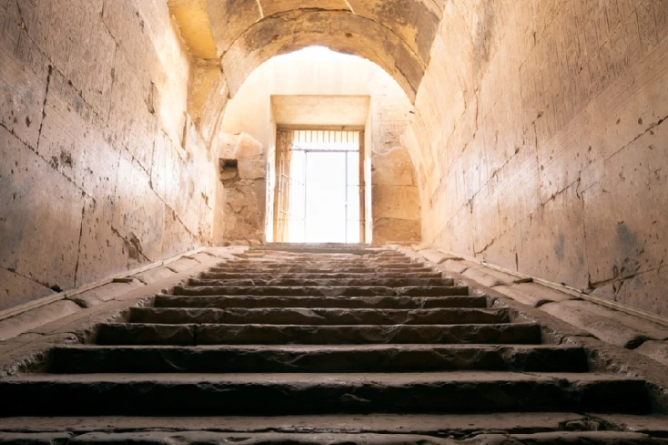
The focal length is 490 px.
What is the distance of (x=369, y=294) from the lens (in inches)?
149

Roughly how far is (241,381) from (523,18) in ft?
11.6

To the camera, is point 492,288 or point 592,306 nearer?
point 592,306

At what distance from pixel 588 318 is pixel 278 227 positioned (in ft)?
27.5

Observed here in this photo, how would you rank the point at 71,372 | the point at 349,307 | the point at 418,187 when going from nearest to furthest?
the point at 71,372 < the point at 349,307 < the point at 418,187

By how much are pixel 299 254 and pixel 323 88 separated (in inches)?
201

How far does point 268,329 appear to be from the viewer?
108 inches

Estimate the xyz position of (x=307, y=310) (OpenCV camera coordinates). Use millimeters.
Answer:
(-169, 555, 3070)

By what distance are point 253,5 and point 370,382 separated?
5.70m

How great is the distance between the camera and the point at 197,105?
20.8ft

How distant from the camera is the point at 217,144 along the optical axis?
789 centimetres

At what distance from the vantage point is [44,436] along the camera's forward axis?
5.35 feet

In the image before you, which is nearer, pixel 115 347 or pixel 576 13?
pixel 115 347

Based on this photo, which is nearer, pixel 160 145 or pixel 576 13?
pixel 576 13

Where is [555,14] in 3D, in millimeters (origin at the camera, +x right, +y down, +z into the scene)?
(1532, -1440, 3377)

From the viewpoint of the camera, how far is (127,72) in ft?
13.8

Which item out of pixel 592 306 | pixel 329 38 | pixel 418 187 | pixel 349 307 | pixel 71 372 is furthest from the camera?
pixel 418 187

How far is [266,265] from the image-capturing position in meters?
5.34

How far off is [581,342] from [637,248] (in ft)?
1.85

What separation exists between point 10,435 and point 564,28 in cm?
367

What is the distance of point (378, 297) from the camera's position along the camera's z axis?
3.52m

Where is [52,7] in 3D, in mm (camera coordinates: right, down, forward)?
(-1739, -1326, 3018)

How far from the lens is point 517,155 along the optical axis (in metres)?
4.10
